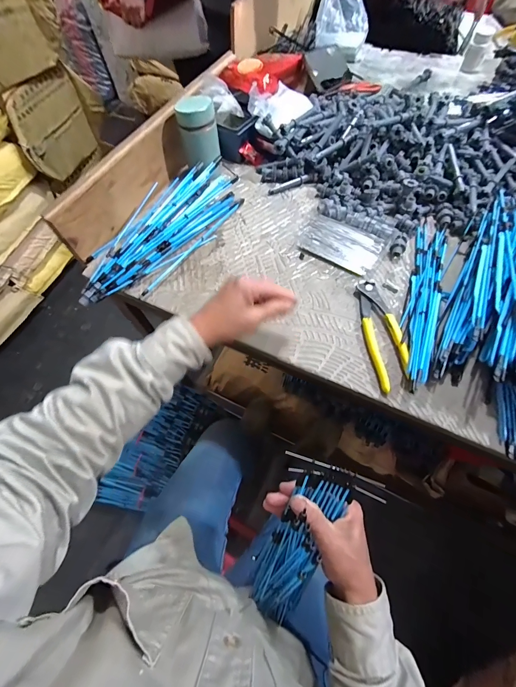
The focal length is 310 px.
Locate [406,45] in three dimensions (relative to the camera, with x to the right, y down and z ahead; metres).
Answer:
(0.370, -0.745, 0.762)

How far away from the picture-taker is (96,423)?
0.293 metres

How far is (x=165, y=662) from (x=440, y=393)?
36.9 cm

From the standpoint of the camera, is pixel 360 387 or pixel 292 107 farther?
pixel 292 107

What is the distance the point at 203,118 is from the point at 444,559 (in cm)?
122.9

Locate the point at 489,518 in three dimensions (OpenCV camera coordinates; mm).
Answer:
(599, 454, 792)

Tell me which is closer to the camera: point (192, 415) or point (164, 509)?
point (164, 509)

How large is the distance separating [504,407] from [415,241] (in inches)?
10.82

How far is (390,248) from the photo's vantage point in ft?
1.557

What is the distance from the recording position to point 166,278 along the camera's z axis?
478 mm

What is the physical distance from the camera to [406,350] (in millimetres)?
393

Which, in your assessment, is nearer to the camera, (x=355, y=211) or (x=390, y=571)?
(x=355, y=211)

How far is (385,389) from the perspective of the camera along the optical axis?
0.376m

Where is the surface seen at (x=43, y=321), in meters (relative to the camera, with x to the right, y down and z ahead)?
(-0.944, -0.096, 1.341)

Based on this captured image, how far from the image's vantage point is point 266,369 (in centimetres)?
99.2

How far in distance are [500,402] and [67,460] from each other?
47.2 cm

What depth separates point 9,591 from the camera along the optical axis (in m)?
0.186

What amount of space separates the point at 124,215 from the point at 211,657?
1.895 feet

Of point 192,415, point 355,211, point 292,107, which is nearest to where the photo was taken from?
point 355,211

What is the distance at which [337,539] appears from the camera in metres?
0.303

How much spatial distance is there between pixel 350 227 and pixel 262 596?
0.567 meters

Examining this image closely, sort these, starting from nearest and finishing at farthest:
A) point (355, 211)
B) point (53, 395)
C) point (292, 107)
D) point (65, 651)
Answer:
point (65, 651)
point (53, 395)
point (355, 211)
point (292, 107)

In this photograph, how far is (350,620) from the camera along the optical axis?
0.291 metres
